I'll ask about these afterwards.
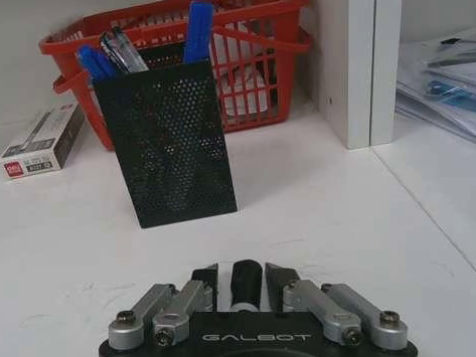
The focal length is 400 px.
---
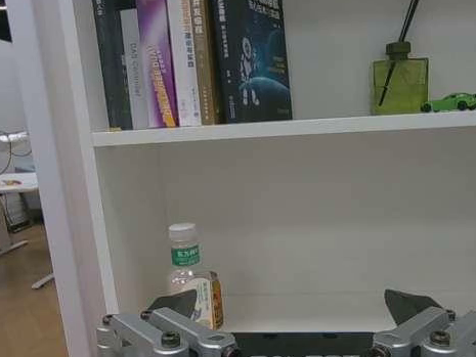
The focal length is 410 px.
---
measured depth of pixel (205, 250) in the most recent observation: 704 mm
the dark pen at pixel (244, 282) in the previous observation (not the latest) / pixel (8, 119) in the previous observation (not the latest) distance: 451 mm
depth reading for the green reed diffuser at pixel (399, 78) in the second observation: 633 mm
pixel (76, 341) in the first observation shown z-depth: 195 mm
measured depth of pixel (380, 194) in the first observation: 267 mm
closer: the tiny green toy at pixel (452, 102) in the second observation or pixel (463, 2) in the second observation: The tiny green toy at pixel (452, 102) in the second observation
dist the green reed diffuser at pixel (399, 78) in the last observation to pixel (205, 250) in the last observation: 430 mm
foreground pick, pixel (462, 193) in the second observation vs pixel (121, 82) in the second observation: Pixel (121, 82) in the second observation
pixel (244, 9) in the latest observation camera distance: 565 mm
